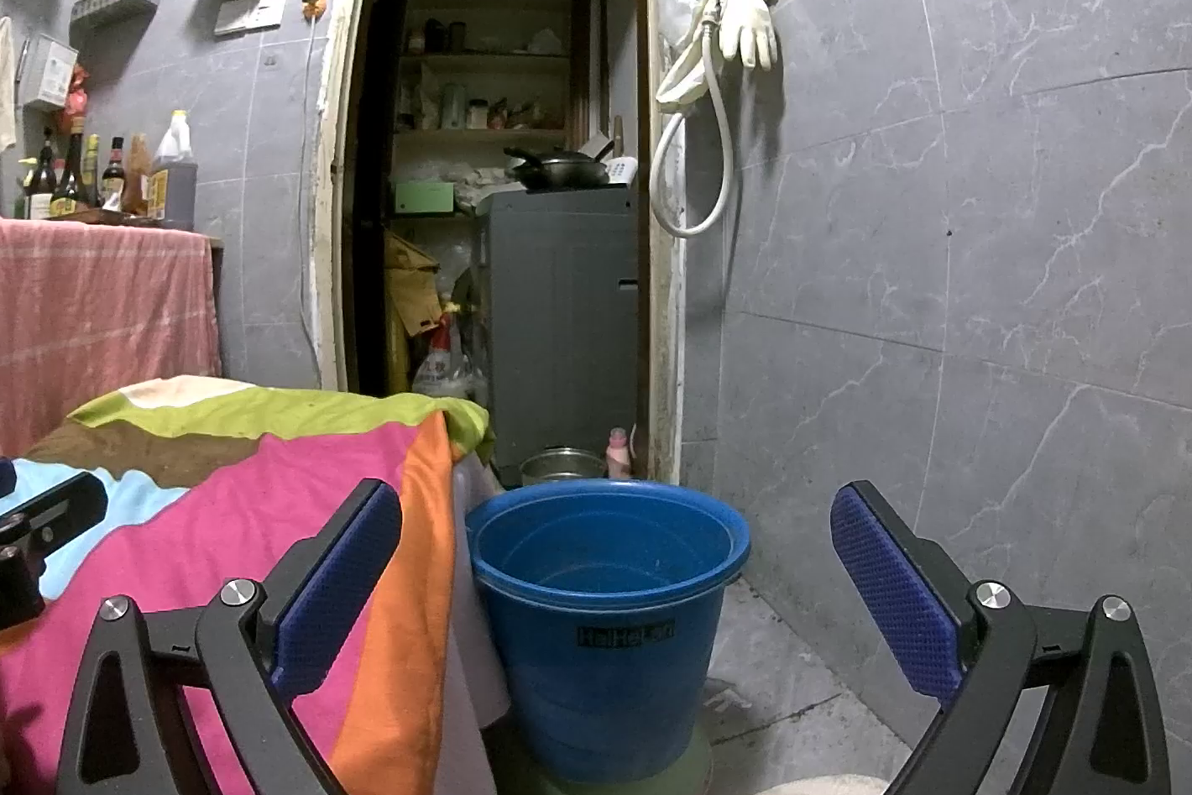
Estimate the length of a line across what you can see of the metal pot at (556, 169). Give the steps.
Actual size: about 31.5 cm
Edges: (510, 168), (607, 174)
Size in the image = sqrt((607 - 510)^2 + (174 - 168)^2) = 97 px
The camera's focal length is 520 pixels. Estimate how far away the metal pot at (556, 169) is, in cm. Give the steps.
Distance = focal length * actual size / size in the image = 520 * 31.5 / 97 = 168.9 cm
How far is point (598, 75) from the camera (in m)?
2.074
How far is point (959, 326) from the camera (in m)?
0.497
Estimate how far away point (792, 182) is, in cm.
82.0
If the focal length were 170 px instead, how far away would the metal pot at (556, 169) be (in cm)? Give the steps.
Distance = focal length * actual size / size in the image = 170 * 31.5 / 97 = 55.2 cm
